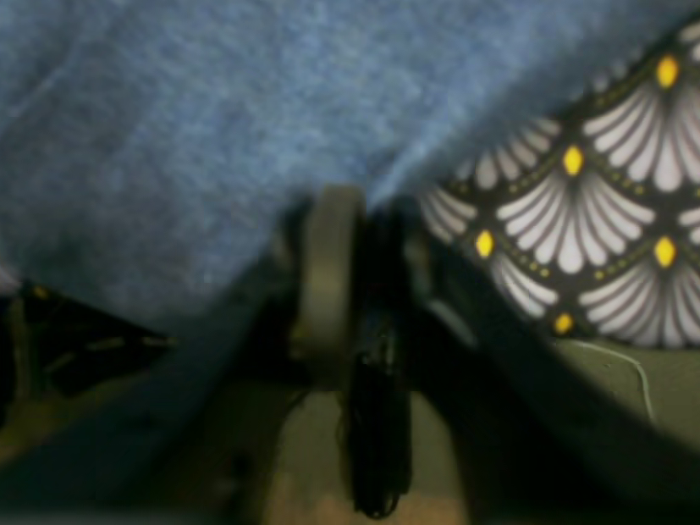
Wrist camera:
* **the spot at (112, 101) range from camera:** 13 cm
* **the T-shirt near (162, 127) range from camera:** 13 cm
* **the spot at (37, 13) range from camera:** 12 cm
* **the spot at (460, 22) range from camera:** 11 cm
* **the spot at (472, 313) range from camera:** 8 cm
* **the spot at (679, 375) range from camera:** 71 cm
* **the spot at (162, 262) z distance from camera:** 13 cm
